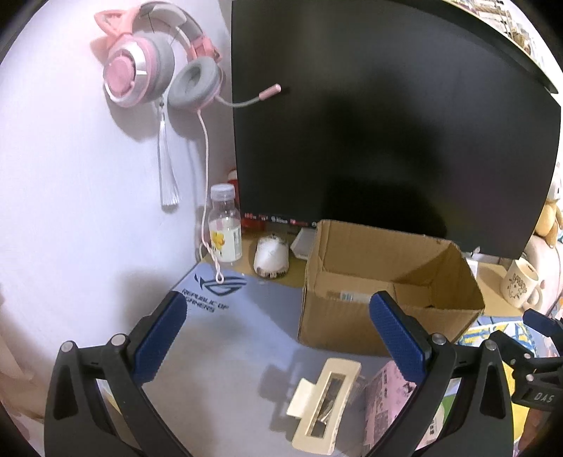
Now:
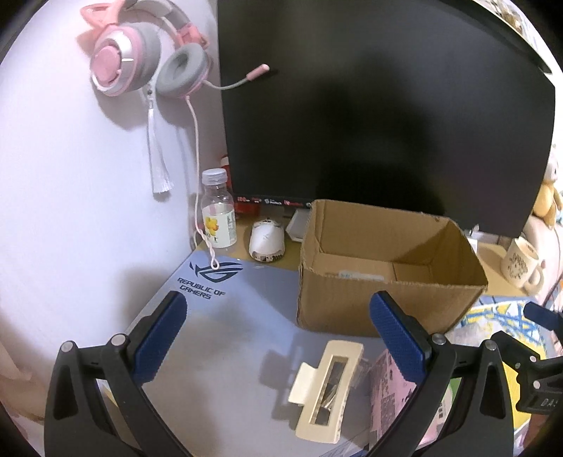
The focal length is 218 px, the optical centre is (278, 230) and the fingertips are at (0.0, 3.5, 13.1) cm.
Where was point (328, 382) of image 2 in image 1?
[325, 397]
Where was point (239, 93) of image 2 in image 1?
[250, 109]
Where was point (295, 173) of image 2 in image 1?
[302, 192]
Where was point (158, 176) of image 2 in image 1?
[167, 189]
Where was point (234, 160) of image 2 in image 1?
[242, 175]
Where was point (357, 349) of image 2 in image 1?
[355, 367]
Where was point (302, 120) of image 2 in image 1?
[310, 139]
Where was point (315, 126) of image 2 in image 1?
[323, 146]
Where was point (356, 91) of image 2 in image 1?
[363, 108]
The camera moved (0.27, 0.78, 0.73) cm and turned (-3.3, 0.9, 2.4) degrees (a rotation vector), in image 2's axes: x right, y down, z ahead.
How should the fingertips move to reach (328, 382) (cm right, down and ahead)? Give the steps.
In image 1: (325, 397)
Lens distortion: too large to triangulate
Estimated depth ≈ 17.2 cm
Right of the camera ≈ 4.9 cm
Down from the camera ≈ 15.0 cm
From the fingertips = (right, down, depth) - fingertips = (4.9, 15.0, 17.2) - (0.0, 3.5, 13.1) = (4.9, 11.5, 4.1) cm
Between the fingers? no
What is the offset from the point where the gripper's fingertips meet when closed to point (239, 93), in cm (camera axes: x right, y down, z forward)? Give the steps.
In image 1: (250, 109)
Lens distortion: too large to triangulate
Estimated depth ≈ 24.5 cm
Right of the camera ≈ -5.1 cm
Down from the camera ≈ -18.3 cm
From the fingertips = (right, down, depth) - fingertips = (-5.1, -18.3, 24.5) - (0.0, 3.5, 13.1) = (-5.1, -21.8, 11.4) cm
Between the fingers? no
